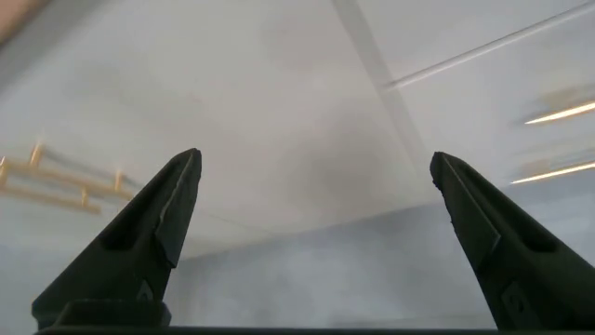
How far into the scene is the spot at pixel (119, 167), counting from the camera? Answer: 36.0 centimeters
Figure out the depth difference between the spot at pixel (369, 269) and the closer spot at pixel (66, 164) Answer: 43.4 centimeters
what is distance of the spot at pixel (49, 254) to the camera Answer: 70.6 centimeters
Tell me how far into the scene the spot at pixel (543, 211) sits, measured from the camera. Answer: 63.6 centimeters
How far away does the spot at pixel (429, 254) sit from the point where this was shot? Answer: 71.3 centimeters
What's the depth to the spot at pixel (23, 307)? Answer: 65.4 centimeters
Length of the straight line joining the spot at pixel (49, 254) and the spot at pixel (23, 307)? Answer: 11.1 centimeters
